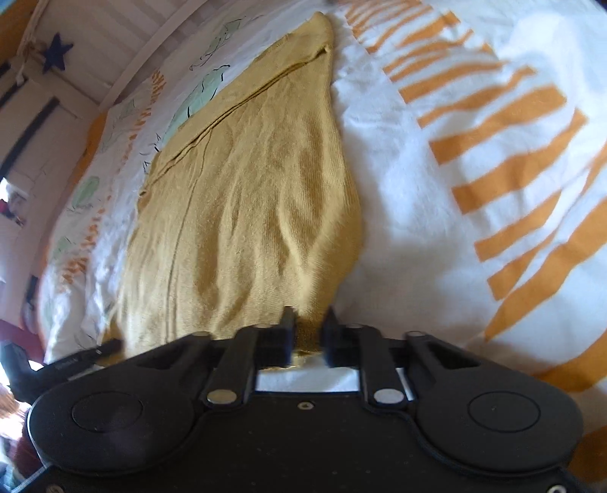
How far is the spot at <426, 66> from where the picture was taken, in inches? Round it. 7 inches
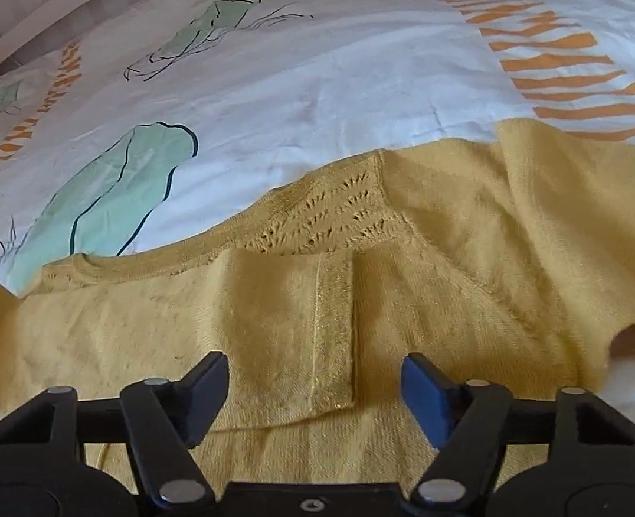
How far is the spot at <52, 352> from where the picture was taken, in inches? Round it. 9 inches
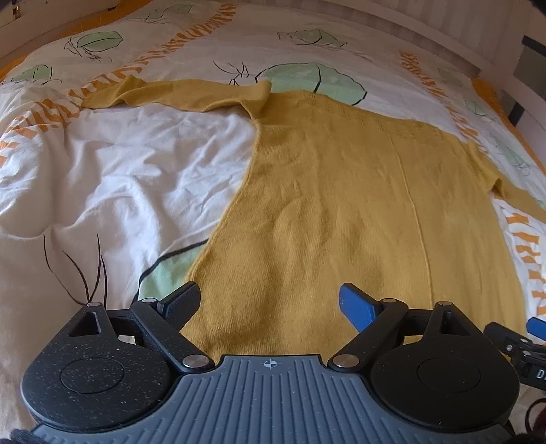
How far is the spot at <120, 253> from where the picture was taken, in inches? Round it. 8 inches
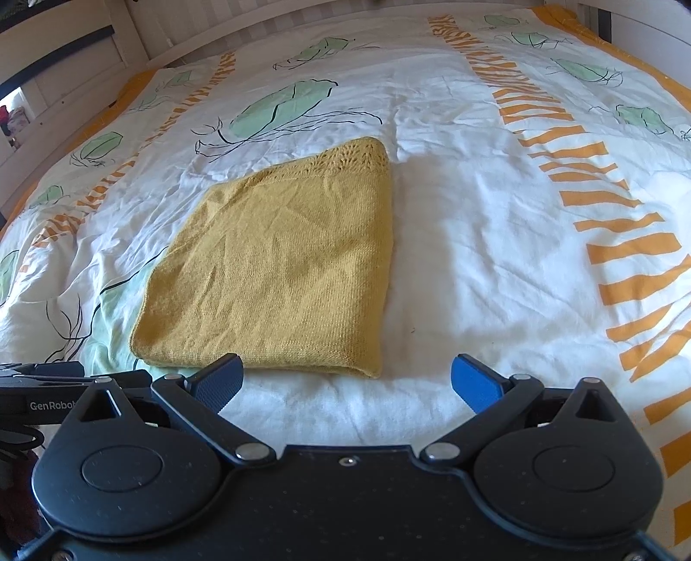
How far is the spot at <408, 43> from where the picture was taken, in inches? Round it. 27 inches
